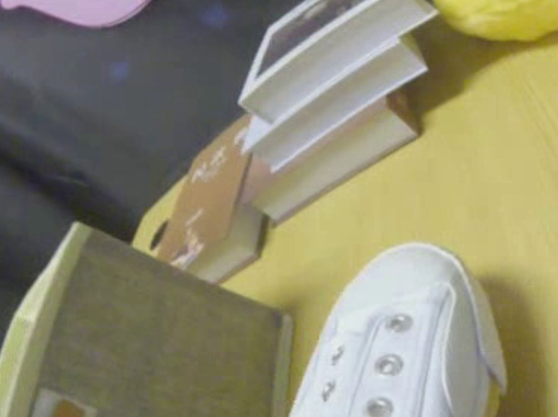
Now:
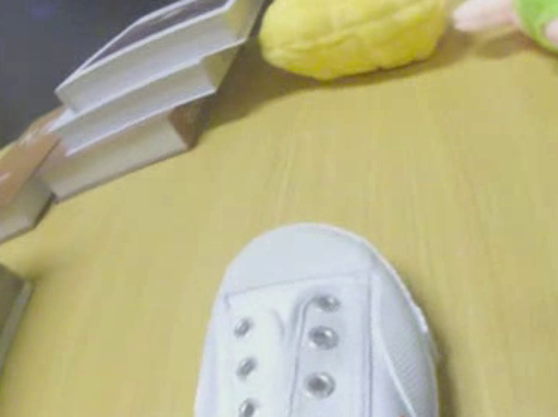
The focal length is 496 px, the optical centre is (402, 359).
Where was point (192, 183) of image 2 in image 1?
[444, 168]
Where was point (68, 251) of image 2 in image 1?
[315, 272]
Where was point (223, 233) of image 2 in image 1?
[531, 208]
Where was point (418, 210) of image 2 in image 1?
out of view
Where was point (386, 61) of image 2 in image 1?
out of view
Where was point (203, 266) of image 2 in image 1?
[528, 247]
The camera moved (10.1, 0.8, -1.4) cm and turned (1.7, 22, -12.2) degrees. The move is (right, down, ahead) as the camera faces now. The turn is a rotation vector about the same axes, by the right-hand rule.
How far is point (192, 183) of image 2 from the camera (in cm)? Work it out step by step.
In image 1: (444, 168)
Lens distortion: too large to triangulate
Depth by eye ≈ 32.9 cm
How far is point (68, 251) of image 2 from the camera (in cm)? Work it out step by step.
In image 1: (315, 272)
Lens distortion: too large to triangulate
Depth by eye ≈ 33.4 cm
